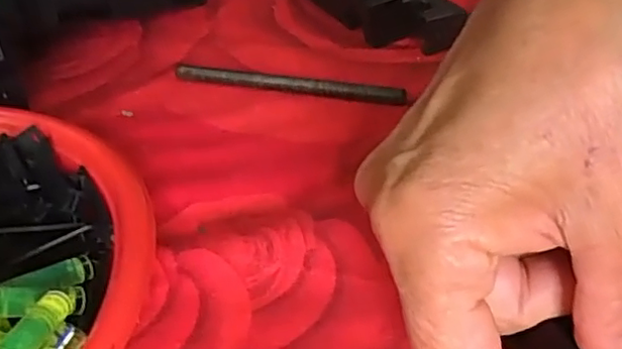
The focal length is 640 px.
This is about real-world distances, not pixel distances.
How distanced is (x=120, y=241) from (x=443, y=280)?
0.13m

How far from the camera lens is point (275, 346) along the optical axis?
22.0 cm

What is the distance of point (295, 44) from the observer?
1.340 feet

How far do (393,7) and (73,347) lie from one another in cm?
28.2

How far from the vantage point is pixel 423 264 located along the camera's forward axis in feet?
0.49

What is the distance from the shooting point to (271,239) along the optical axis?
0.828 feet

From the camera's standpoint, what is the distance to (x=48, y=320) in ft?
0.66

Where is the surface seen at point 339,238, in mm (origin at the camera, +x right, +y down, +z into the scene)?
(11, 25, 250)

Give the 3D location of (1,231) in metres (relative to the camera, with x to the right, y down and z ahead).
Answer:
(-0.119, 0.022, 0.253)

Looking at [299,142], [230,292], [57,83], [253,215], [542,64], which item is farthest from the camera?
[57,83]

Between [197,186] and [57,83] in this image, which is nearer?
[197,186]

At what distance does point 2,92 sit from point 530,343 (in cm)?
28.5

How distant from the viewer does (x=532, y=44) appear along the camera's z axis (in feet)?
0.49

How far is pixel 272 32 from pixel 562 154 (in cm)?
30.2

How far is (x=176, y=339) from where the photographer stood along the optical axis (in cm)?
22.6

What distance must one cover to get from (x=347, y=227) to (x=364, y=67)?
0.524 ft

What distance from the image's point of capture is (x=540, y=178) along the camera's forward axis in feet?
0.48

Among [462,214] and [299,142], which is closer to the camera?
[462,214]

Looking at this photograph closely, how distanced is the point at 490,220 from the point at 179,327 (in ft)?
0.42

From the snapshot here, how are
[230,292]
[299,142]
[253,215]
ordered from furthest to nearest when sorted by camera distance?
[299,142]
[253,215]
[230,292]

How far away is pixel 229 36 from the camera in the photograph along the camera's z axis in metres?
0.43

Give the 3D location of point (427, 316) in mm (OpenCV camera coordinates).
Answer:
(28, 34, 154)
